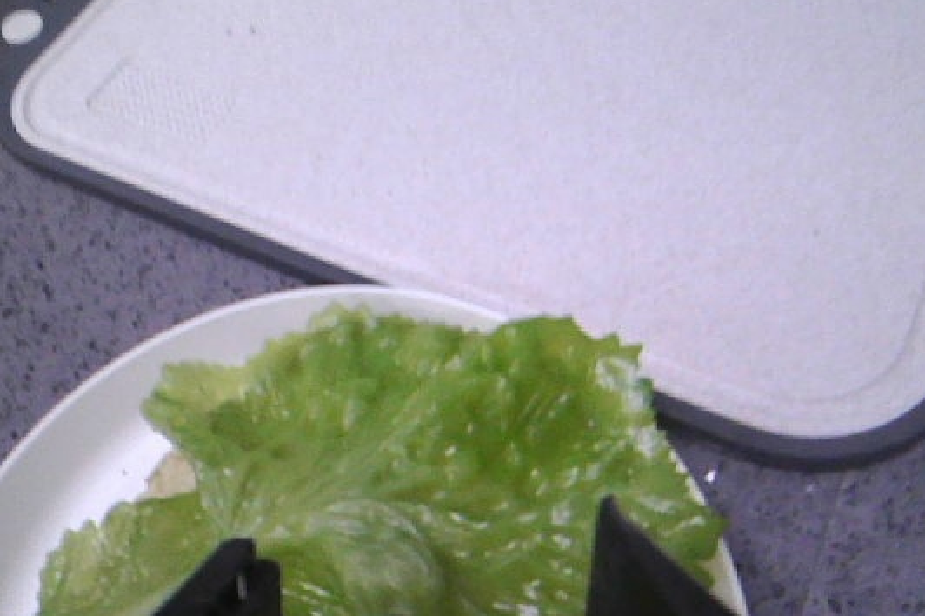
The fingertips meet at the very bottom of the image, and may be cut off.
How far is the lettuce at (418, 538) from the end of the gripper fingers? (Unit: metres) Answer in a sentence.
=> The gap between the jaw tips and the lettuce at (418, 538) is about 0.053 metres.
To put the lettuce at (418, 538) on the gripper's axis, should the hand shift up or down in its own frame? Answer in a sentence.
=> To aim directly at the lettuce at (418, 538), the end effector must shift, in its own frame, down.
